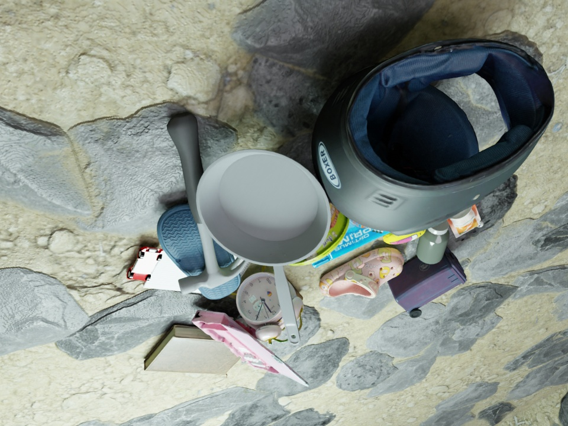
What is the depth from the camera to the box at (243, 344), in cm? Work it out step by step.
Edge pixels: (201, 310), (306, 386)
Actual size parallel to the image plane ≈ 26.9 cm
Size in the image = sqrt((306 - 201)^2 + (386 - 310)^2) = 130 px
Focal length ≈ 540 px
Depth = focal length * actual size / size in the image = 540 * 26.9 / 130 = 111.7 cm
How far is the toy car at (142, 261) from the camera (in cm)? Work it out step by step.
Edge pixels: (154, 247), (135, 280)
Actual size parallel to the image plane ≈ 6.7 cm
Size in the image = sqrt((154 - 135)^2 + (280 - 247)^2) = 38 px
Depth = focal length * actual size / size in the image = 540 * 6.7 / 38 = 95.2 cm
